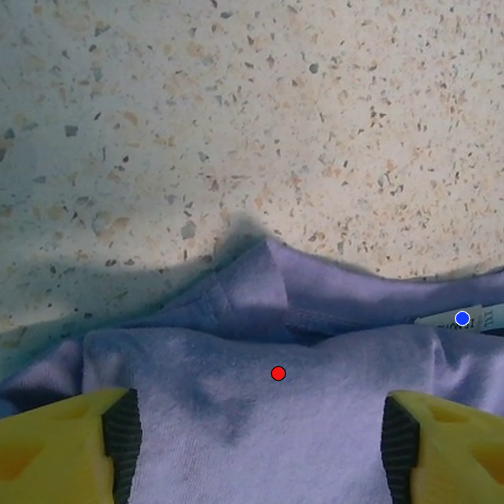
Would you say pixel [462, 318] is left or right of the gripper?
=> Right
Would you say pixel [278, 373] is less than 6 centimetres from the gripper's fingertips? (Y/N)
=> Y
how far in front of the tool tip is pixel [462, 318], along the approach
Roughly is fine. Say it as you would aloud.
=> Nine centimetres
